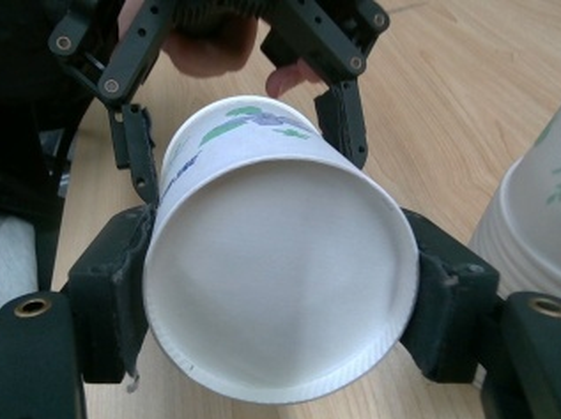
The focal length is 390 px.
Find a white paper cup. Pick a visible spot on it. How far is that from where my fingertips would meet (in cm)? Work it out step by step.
Where the fingertips would meet: at (262, 241), depth ~ 11.2 cm
White paper cup: at (282, 262), depth ~ 7.6 cm
Forward = object depth - fingertip depth = 7.6 - 11.2 = -3.6 cm
Right of the fingertips ~ 0.1 cm
Down from the fingertips ~ 0.2 cm
Total distance = sqrt(forward**2 + right**2 + down**2) = sqrt((-3.6)**2 + 0.1**2 + 0.2**2) = 3.6 cm
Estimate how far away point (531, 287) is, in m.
0.123
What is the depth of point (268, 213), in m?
0.074
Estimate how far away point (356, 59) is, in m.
0.156
